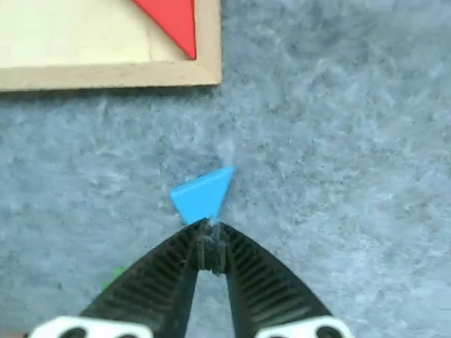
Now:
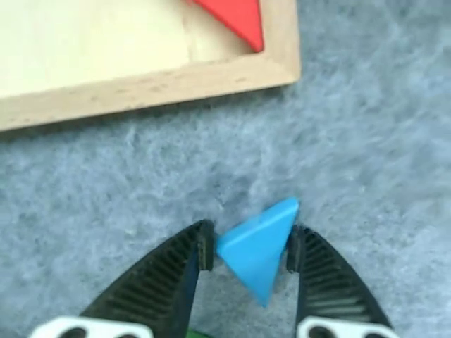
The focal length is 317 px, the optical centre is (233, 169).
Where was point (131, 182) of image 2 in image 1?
[98, 143]
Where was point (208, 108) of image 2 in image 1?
[161, 95]
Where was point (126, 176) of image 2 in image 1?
[95, 138]
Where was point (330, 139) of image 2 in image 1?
[243, 128]
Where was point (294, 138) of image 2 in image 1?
[218, 125]
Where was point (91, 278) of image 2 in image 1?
[59, 216]
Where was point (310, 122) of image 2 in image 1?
[231, 115]
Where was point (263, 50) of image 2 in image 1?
[196, 59]
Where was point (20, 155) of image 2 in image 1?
[19, 112]
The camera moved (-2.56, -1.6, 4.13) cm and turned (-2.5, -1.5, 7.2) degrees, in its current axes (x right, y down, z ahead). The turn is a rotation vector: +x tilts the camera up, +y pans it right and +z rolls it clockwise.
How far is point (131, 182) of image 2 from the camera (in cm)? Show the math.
Match in image 1: (98, 143)
Lens distortion: small
With the camera's turn undone = (98, 143) rotated by (2.5, 1.5, -7.2) degrees = (104, 146)
Disparity in y = 146 - 182 = -36 px
Pixels from centre = 146 - 169 = -23 px
Depth = (focal length * move down - pixels from centre * move ahead) / disparity = (317 * (-1.6) - (-23) * 4.13) / (-36) = (-507.2 - (-94.99)) / (-36) = -412.21 / (-36) = 11.5 cm
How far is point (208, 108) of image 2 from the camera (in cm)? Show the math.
Match in image 1: (161, 95)
Lens distortion: small
With the camera's turn undone = (161, 95) rotated by (2.5, 1.5, -7.2) degrees = (159, 90)
Disparity in x = 159 - 208 = -49 px
Pixels from centre = 159 - 233 = -74 px
Depth = (focal length * move right - pixels from centre * move ahead) / disparity = (317 * (-2.56) - (-74) * 4.13) / (-49) = (-811.52 - (-305.62)) / (-49) = -505.9 / (-49) = 10.3 cm
